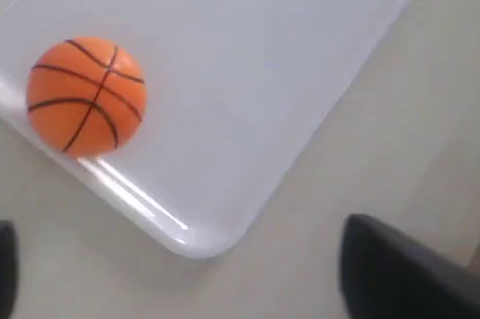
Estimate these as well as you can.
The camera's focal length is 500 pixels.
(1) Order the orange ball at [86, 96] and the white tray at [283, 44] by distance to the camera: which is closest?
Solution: the orange ball
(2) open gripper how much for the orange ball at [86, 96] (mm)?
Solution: 58 millimetres
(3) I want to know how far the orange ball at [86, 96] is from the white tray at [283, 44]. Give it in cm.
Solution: 13.6 centimetres
